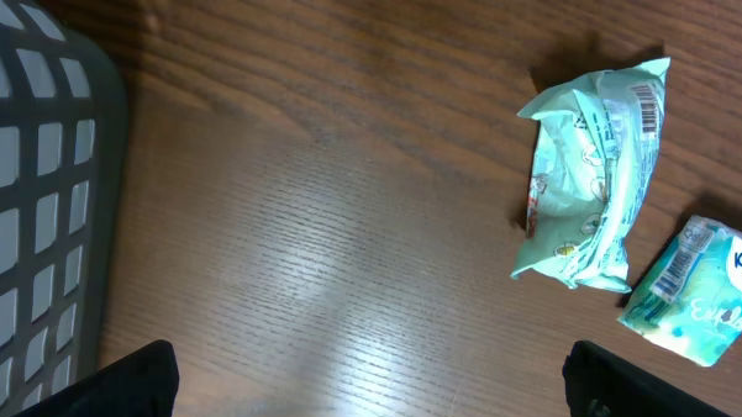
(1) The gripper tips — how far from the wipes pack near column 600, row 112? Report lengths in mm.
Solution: The gap is 162 mm.
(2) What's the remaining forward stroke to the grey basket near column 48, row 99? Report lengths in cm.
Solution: 9.4 cm more.
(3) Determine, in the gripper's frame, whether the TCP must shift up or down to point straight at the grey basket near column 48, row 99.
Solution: The gripper should go up.
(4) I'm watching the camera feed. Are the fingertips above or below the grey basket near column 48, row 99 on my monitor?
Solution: In the photo, the fingertips are below the grey basket near column 48, row 99.
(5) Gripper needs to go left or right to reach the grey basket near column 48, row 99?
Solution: Left!
